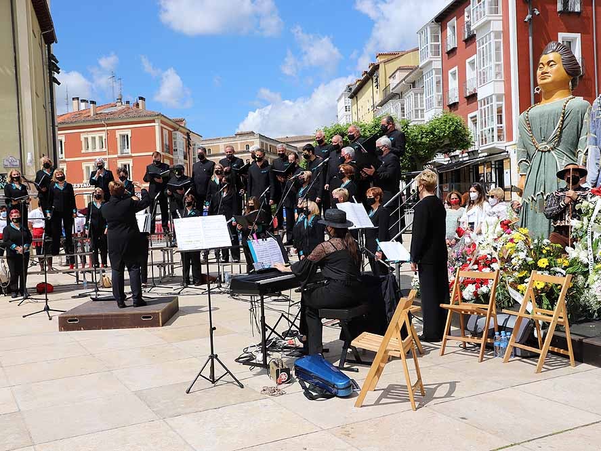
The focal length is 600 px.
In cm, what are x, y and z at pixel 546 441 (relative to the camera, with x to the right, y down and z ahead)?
(162, 143, 398)

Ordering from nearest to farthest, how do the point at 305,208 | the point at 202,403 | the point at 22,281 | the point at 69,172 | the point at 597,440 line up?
the point at 597,440
the point at 202,403
the point at 305,208
the point at 22,281
the point at 69,172

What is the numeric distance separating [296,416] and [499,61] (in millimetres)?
33212

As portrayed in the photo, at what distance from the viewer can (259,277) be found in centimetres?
629

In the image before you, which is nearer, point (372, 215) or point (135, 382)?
point (135, 382)

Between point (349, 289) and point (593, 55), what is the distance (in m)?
33.6

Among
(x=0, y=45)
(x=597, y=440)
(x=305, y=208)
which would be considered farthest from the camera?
(x=0, y=45)

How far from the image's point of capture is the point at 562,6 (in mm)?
33799

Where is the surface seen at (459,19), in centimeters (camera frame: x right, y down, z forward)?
(1053, -1362, 3988)

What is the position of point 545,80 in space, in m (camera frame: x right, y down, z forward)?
(2.92, -1.73, 7.20)

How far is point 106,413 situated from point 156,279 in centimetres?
952

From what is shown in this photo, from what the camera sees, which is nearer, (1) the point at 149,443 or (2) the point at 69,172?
(1) the point at 149,443

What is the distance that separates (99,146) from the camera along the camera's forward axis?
6218cm

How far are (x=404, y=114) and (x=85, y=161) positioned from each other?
33.1 meters

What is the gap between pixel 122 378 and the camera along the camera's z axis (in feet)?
19.6

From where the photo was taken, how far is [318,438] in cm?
417

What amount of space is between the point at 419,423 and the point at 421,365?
5.68 feet

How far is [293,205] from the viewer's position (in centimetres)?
1519

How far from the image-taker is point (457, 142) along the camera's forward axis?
3728cm

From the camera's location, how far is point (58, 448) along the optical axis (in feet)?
13.7

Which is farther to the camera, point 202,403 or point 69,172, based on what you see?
point 69,172

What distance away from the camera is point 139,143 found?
2414 inches

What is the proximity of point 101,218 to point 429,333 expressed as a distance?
8255 millimetres
